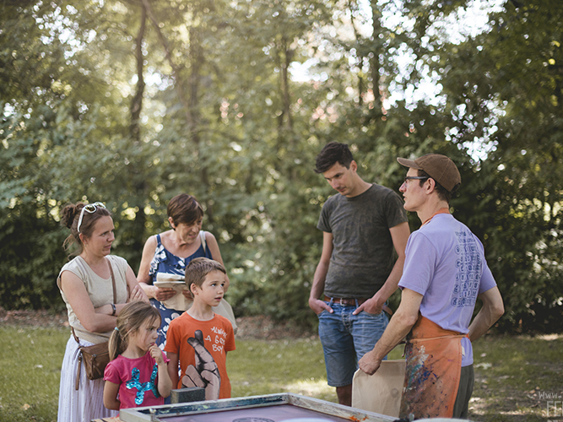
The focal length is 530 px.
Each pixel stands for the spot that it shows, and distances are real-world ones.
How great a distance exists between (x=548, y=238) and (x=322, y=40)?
5165mm

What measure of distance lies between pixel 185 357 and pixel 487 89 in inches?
274

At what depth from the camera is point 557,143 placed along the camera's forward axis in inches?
317

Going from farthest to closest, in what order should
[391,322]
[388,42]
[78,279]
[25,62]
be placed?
1. [25,62]
2. [388,42]
3. [78,279]
4. [391,322]

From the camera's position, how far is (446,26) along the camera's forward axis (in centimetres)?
808

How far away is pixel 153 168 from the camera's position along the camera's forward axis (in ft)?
34.2

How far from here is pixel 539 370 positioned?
6253 mm

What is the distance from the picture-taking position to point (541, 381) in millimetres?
5840

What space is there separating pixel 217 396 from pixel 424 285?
1.41 meters

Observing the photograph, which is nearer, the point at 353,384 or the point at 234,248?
the point at 353,384

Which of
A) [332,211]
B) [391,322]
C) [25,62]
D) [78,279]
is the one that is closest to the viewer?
[391,322]

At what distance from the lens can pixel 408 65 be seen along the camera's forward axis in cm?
835

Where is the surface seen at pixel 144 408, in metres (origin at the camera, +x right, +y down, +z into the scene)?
(-0.55, 0.79, 2.12)

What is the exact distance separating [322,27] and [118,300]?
7786 millimetres

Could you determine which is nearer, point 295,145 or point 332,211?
point 332,211

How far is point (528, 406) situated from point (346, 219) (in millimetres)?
2970

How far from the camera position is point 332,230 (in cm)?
376

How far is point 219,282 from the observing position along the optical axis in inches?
121

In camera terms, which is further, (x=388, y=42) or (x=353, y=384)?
(x=388, y=42)

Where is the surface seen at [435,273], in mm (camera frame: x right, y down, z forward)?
(666, 268, 2327)

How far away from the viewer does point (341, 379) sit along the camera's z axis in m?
3.62

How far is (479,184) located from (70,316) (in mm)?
6573

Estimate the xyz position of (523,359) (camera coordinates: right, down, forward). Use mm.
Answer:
(3014, 1845, 6755)
